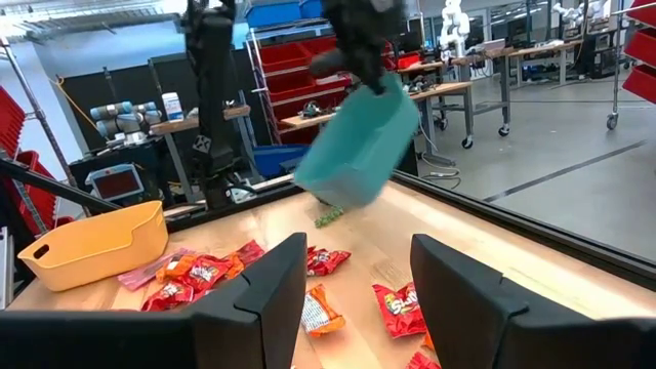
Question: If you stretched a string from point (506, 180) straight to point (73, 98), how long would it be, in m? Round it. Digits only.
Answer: 4.6

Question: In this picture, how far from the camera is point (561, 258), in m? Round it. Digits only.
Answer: 0.4

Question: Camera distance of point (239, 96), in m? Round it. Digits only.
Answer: 3.6

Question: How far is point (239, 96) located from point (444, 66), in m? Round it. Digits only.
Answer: 2.2

